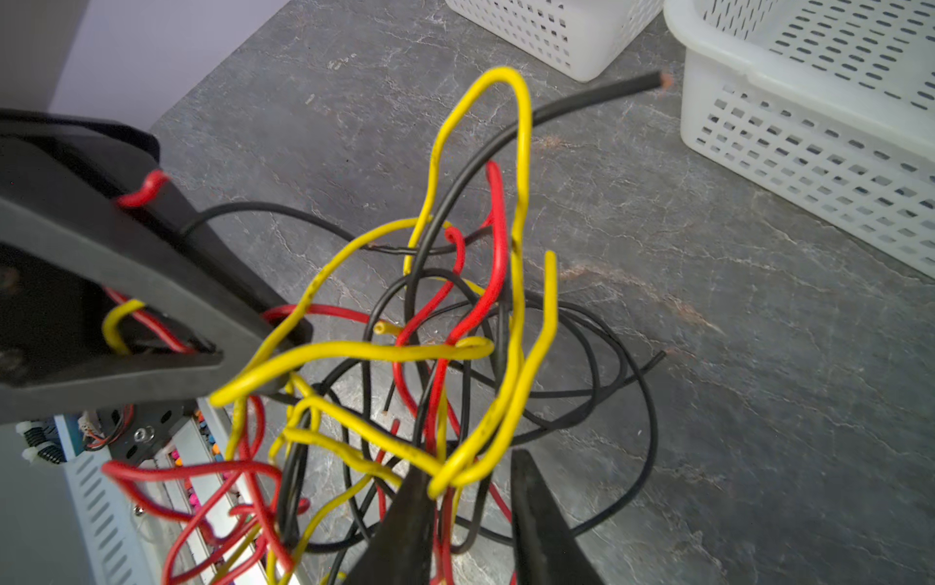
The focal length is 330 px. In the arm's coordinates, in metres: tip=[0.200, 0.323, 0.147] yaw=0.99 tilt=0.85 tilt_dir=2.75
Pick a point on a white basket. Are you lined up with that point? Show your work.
White basket: at (810, 90)
Spot straight below the gripper: (469, 468)
Error right in the picture ≈ 0.145 m
Error up in the picture ≈ 0.135 m
Picture right, in the arm's axes = (cos(yaw), sin(yaw)) = (cos(0.99), sin(0.99)) = (0.549, 0.836)
Picture up, in the arm's axes = (-sin(yaw), cos(yaw)) = (-0.836, 0.549)
Move = error right × picture right + error up × picture up = 0.145 × (0.549, 0.836) + 0.135 × (-0.836, 0.549) = (-0.033, 0.195) m
New position = tip + move = (0.200, 0.323) + (-0.033, 0.195) = (0.167, 0.518) m
Length of the move = √((-0.033)² + 0.195²) = 0.198 m
Lined up (within 0.02 m)? 0.198 ≥ 0.02, so no
